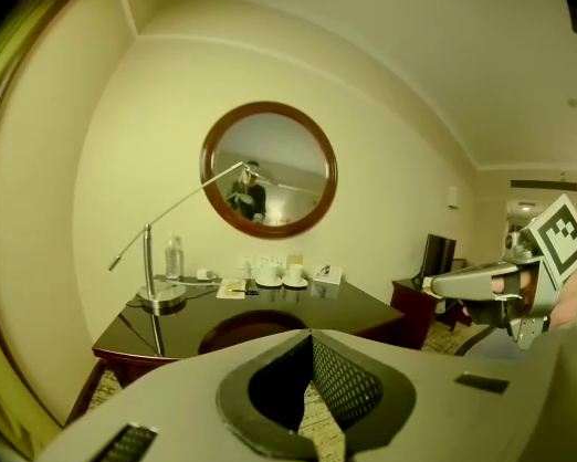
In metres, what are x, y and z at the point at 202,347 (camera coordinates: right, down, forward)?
(-0.235, 0.300, 0.363)

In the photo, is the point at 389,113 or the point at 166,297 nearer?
the point at 166,297

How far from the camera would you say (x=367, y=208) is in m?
1.149

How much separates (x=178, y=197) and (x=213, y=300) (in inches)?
21.08

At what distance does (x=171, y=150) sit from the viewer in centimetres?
74.9

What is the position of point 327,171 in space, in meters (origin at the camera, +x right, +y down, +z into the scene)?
(0.244, -0.382, 1.026)

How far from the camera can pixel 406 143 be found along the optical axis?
1254mm

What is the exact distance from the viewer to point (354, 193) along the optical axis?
3.617ft

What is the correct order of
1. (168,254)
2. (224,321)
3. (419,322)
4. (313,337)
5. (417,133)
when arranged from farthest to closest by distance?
(417,133) > (419,322) > (168,254) > (224,321) > (313,337)

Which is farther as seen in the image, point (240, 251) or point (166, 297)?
point (240, 251)

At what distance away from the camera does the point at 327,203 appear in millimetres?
1033

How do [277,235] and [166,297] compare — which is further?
[277,235]

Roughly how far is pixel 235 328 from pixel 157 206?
28.07 inches

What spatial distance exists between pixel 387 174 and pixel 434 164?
940 millimetres

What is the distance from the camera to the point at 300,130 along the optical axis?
3.125 ft

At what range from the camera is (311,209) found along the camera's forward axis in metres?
1.006

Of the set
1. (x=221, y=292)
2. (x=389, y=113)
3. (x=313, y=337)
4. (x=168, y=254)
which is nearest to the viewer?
(x=313, y=337)

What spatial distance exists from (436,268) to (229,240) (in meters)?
1.860

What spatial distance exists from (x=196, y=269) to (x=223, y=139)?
0.694m

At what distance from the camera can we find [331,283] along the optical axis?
38.07 inches

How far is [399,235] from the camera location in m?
1.287

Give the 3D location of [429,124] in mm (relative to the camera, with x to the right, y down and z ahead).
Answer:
(1571, -1288, 1371)

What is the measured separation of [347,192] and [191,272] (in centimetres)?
106.5
